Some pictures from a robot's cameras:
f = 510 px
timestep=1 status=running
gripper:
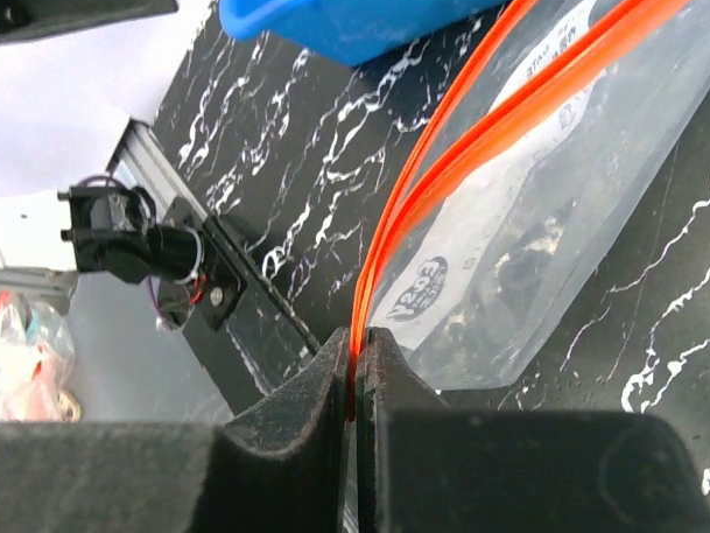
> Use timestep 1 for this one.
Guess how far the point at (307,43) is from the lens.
The point at (307,43) appears at a camera distance of 44.6 centimetres.
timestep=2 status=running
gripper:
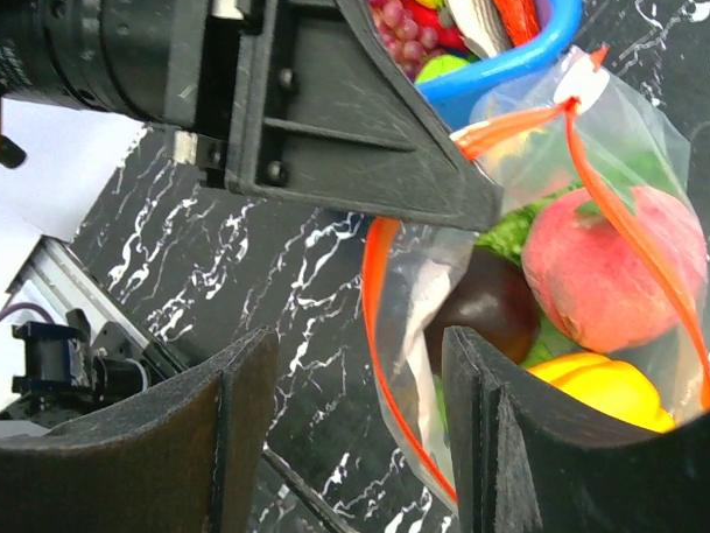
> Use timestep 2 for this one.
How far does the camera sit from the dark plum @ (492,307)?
The dark plum @ (492,307) has a depth from the camera of 21.3 centimetres.
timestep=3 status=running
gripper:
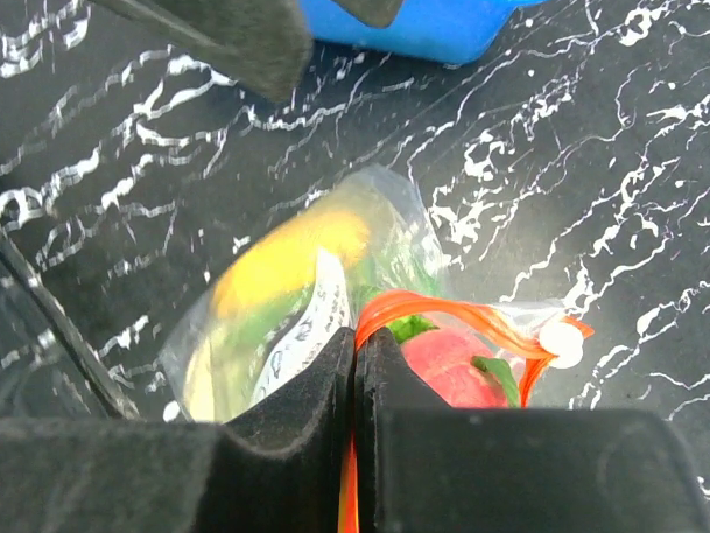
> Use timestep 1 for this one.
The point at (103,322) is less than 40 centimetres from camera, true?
No
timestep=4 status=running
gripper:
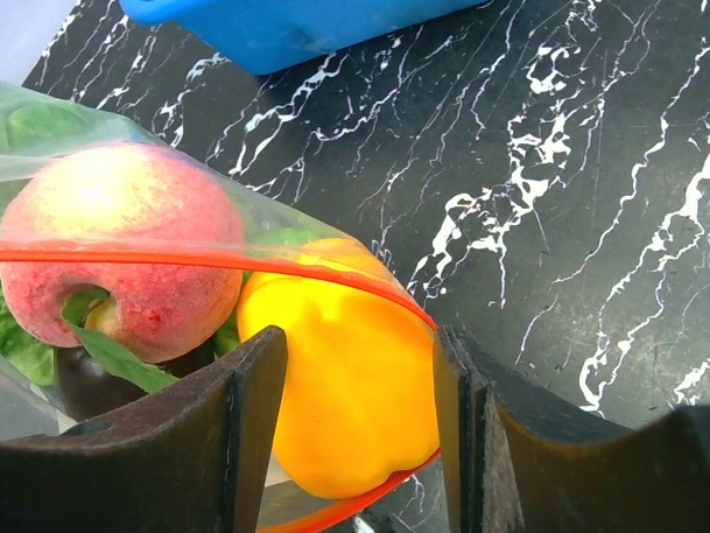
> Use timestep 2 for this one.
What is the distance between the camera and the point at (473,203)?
From where the picture was taken, the point at (473,203) is about 15.9 centimetres away.
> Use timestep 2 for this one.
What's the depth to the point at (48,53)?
The camera sees the point at (48,53) at a depth of 18.0 centimetres.
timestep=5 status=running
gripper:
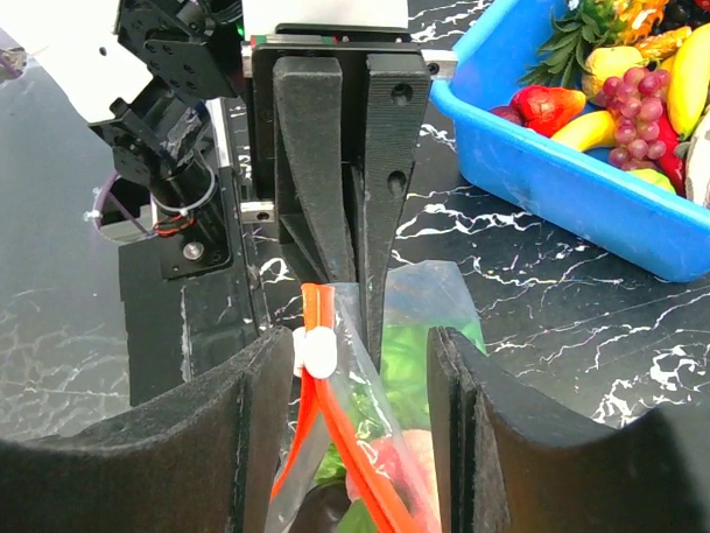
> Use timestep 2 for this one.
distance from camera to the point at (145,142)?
Measured from the camera, the point at (145,142) is 69.2 centimetres away.
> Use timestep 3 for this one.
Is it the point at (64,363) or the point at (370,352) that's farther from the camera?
Between the point at (370,352) and the point at (64,363), the one that lies farther from the camera is the point at (64,363).
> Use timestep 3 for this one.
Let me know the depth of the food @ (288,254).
Looking through the camera, the food @ (288,254) is about 38.5 centimetres away.
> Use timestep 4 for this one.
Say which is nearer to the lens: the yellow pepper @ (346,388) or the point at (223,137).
Of the point at (223,137) and the yellow pepper @ (346,388), the one nearer the lens is the yellow pepper @ (346,388).
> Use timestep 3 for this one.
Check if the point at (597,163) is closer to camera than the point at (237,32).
No
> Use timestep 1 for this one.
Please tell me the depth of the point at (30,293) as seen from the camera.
The point at (30,293) sits 83.1 centimetres from the camera.
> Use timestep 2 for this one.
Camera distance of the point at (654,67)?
The distance between the lens and the point at (654,67) is 39.9 centimetres.
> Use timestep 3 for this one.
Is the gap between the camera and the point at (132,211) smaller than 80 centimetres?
Yes
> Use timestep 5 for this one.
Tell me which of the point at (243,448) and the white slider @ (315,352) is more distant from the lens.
Ranking the point at (243,448) and the white slider @ (315,352) by depth, the farther comes out as the white slider @ (315,352).
